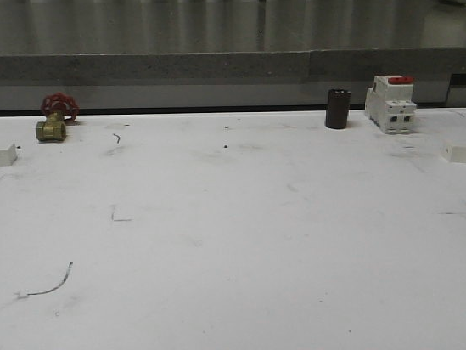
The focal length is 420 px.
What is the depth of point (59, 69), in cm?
62.3
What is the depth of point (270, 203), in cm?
42.5
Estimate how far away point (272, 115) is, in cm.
64.7
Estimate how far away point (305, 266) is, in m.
0.34
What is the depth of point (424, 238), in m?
0.37
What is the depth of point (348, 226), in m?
0.39
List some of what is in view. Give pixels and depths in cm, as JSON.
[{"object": "brass valve red handwheel", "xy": [56, 105], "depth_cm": 60.2}, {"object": "dark brown pipe coupling", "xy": [338, 109], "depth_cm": 57.7}]
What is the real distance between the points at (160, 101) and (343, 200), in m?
0.34
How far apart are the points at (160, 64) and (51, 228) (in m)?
0.31
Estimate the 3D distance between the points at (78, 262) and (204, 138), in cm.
27.3
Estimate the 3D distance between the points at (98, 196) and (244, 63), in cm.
30.3
